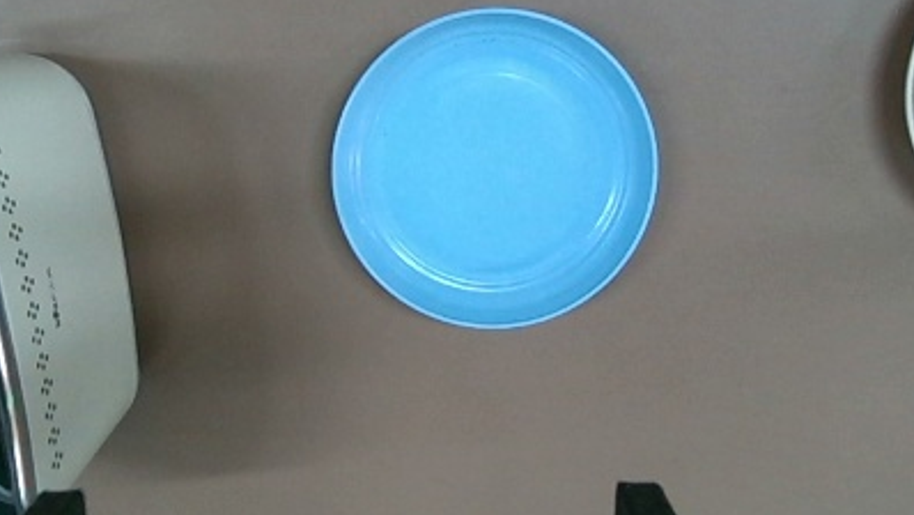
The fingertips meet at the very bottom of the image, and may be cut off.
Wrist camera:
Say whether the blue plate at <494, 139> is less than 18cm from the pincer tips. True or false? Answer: False.
